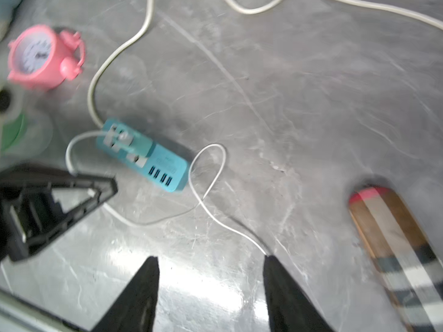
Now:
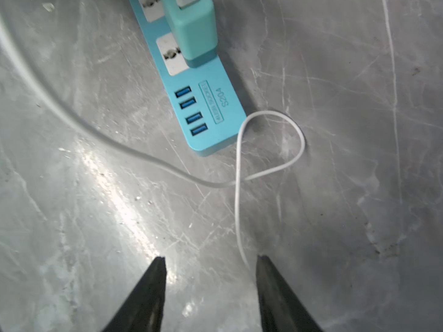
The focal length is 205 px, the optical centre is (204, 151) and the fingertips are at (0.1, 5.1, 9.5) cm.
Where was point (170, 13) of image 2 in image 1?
[124, 147]
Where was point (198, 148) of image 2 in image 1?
[173, 189]
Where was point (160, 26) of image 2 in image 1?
[123, 151]
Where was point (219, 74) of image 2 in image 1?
[162, 151]
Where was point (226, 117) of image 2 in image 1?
[177, 167]
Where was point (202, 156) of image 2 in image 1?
[181, 191]
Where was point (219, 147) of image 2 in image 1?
[184, 181]
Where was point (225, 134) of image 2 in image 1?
[181, 174]
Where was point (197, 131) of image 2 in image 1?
[168, 182]
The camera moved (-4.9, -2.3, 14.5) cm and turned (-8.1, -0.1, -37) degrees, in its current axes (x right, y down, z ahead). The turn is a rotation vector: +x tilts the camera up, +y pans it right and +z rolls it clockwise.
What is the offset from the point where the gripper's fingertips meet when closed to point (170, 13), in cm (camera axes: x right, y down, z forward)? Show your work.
Match in image 1: (124, 147)
Lens distortion: small, but non-square pixels can throw off triangulation
Depth ≈ 12.4 cm
Right of the camera ≈ -2.1 cm
Down from the camera ≈ -7.7 cm
From the fingertips = (right, down, depth) - fingertips = (-2.1, -7.7, 12.4) - (0.1, 5.1, 9.5) = (-2.2, -12.8, 2.9) cm
Between the fingers? no
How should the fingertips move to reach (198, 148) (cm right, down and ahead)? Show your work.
Match in image 1: (173, 189)
Lens distortion: small, but non-square pixels can throw off triangulation
Depth ≈ 15.6 cm
Right of the camera = (x - centre x) * depth / focal length = (198 - 204) * 15.6 / 205 = -0.5 cm
Down from the camera = (y - centre y) * depth / focal length = (148 - 151) * 15.6 / 205 = -0.2 cm
From the fingertips = (right, down, depth) - fingertips = (-0.5, -0.2, 15.6) - (0.1, 5.1, 9.5) = (-0.6, -5.3, 6.1) cm
Between the fingers? no
